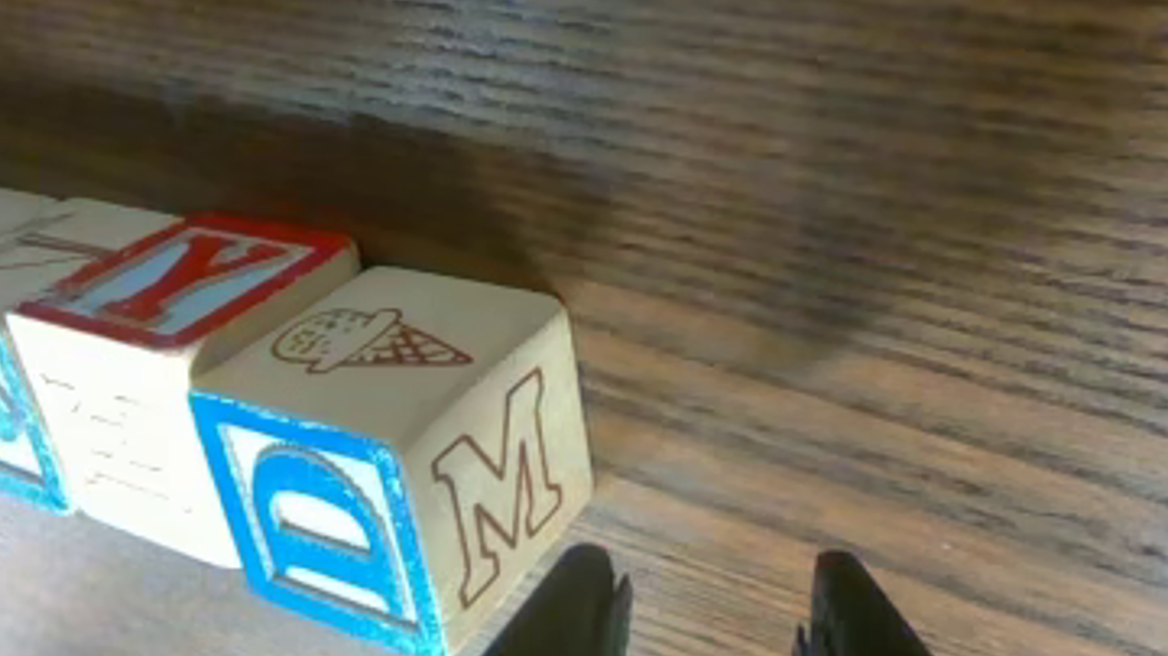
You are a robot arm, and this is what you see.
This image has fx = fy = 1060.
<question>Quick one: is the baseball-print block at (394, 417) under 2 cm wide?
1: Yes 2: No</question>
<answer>2</answer>
